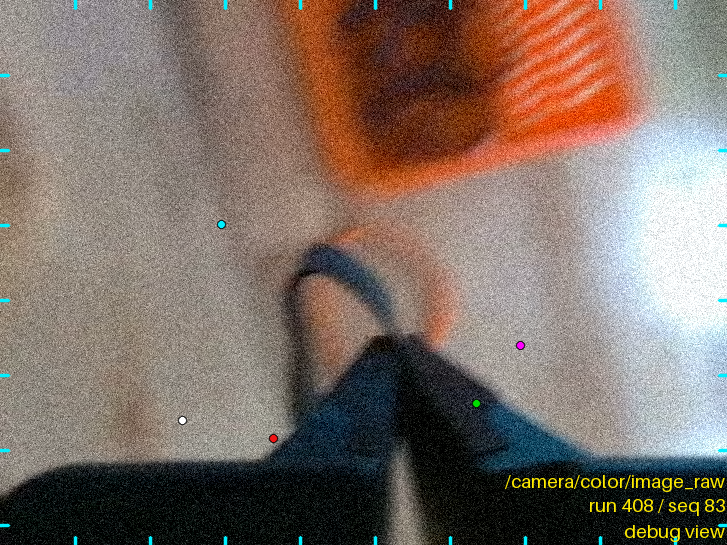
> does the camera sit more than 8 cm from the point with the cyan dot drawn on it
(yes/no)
yes
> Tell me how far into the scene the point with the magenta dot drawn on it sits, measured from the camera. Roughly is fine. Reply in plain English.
The camera depth at the point with the magenta dot drawn on it is 23 cm.
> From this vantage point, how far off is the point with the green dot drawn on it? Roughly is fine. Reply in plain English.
The estimated depth of the point with the green dot drawn on it from the camera is 7 cm.
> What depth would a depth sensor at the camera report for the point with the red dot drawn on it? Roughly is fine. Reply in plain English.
The distance between the lens and the point with the red dot drawn on it is 19 cm.
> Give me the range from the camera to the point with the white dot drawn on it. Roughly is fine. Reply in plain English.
Measured from the camera, the point with the white dot drawn on it is 18 cm away.
